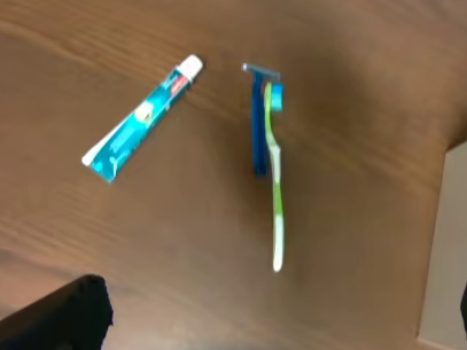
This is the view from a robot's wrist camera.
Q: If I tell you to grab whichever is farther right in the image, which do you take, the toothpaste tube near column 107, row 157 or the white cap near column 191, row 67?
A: the white cap
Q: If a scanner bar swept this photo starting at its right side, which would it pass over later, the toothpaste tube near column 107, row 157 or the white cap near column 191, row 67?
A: the toothpaste tube
